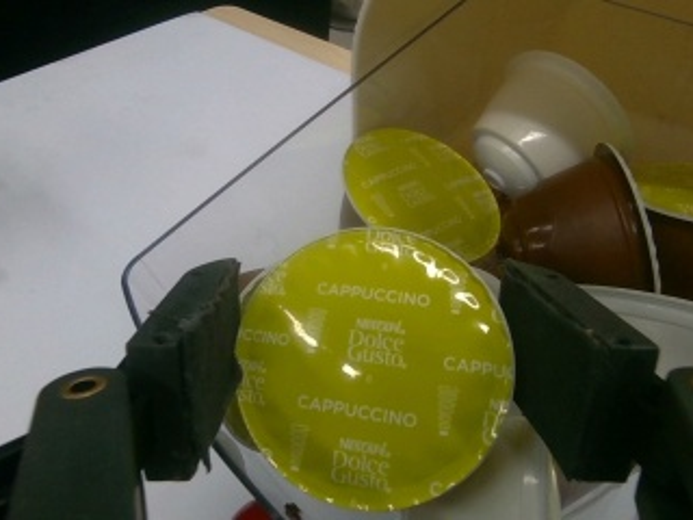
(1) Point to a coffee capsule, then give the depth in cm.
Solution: (x=373, y=367), 8 centimeters
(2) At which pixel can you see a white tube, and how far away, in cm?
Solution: not in this picture
